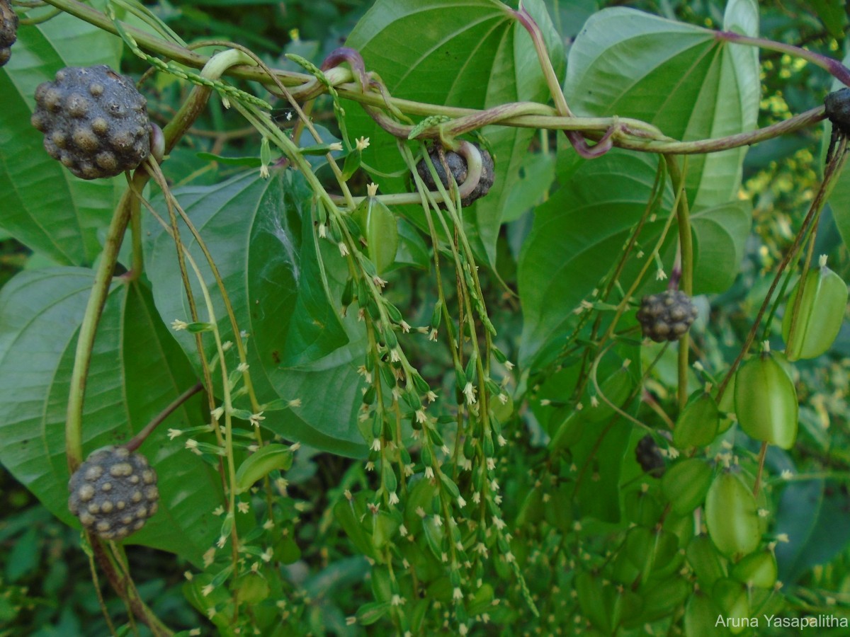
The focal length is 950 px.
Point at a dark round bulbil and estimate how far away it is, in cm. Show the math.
Location: (93, 122)
Endpoints: (42, 83), (143, 161)
Span in the image = sqrt((143 - 42)**2 + (161 - 83)**2) = 128 px
Real span ~ 2.9 cm
Depth = focal length * real span / span in the image = 950 * 2.9 / 128 = 21.5 cm
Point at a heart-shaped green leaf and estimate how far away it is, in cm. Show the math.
Location: (270, 301)
Endpoints: (209, 187), (352, 454)
Span in the image = sqrt((352 - 209)**2 + (454 - 187)**2) = 303 px
Real span ~ 8.3 cm
Depth = focal length * real span / span in the image = 950 * 8.3 / 303 = 26.0 cm
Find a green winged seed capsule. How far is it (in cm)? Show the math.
Location: (766, 400)
Endpoints: (756, 356), (778, 446)
Span in the image = sqrt((778 - 756)**2 + (446 - 356)**2) = 93 px
Real span ~ 2.3 cm
Depth = focal length * real span / span in the image = 950 * 2.3 / 93 = 23.5 cm
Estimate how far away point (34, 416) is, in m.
0.266
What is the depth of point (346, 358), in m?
0.269
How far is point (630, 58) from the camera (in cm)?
29.3
